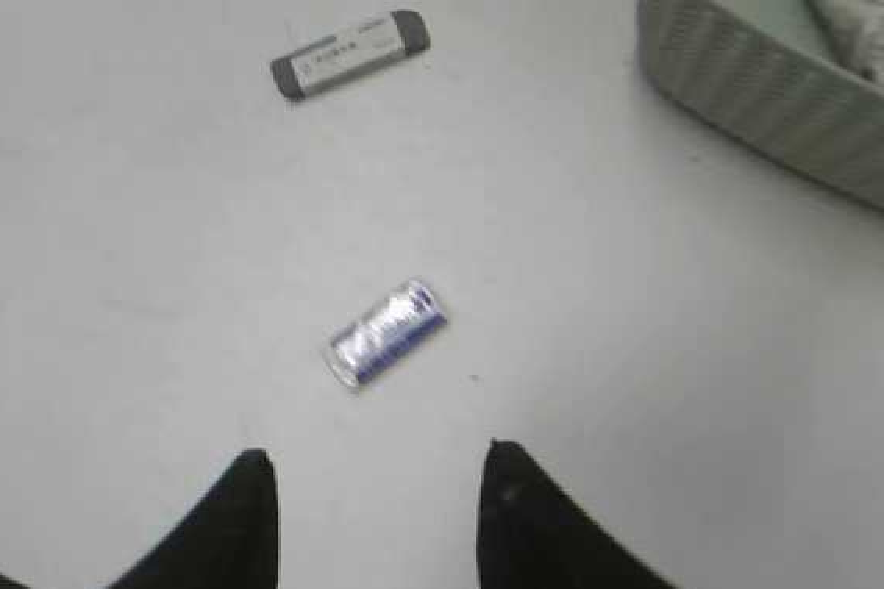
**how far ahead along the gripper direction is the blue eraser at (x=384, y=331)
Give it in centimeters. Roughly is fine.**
about 18 cm

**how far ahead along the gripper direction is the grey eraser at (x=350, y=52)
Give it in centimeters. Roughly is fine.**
about 23 cm

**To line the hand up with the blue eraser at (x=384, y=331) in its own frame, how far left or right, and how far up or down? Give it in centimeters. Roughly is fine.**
right: 1 cm and down: 5 cm

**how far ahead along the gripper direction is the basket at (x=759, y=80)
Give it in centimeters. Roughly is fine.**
about 14 cm

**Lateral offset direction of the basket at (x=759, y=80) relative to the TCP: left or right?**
right

